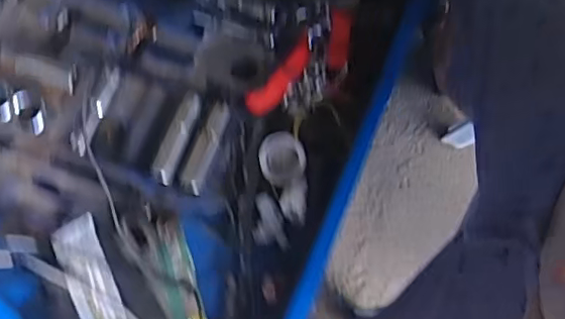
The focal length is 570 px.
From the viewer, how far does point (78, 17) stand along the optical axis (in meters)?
0.446

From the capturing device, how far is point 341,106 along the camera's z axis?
439 mm

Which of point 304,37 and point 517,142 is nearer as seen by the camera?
point 304,37

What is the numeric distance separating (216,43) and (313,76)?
3.04 inches

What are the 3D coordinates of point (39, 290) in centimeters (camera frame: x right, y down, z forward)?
(-17.2, 9.3, 40.5)

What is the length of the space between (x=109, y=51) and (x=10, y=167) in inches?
4.35

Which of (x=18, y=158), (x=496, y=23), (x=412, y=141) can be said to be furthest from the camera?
(x=412, y=141)

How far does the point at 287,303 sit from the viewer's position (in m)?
0.396

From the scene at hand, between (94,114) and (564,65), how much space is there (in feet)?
1.397

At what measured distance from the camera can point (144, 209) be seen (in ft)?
1.401

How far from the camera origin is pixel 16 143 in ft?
1.347

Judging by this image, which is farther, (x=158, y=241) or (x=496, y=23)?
(x=496, y=23)

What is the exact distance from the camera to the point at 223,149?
41.2cm

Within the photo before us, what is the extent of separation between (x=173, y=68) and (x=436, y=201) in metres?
0.770

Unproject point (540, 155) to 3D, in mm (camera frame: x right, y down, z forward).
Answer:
(233, -3, 519)

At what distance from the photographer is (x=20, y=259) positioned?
1.359 feet

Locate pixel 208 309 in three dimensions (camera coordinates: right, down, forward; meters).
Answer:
(-0.052, 0.106, 0.405)

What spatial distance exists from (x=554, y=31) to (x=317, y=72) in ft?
0.908

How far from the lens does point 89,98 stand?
1.374ft

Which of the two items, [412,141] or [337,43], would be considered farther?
[412,141]

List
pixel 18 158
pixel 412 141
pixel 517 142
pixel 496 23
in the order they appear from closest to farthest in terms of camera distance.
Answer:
pixel 18 158 < pixel 517 142 < pixel 496 23 < pixel 412 141

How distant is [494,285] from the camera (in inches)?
19.50

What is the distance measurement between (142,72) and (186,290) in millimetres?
165
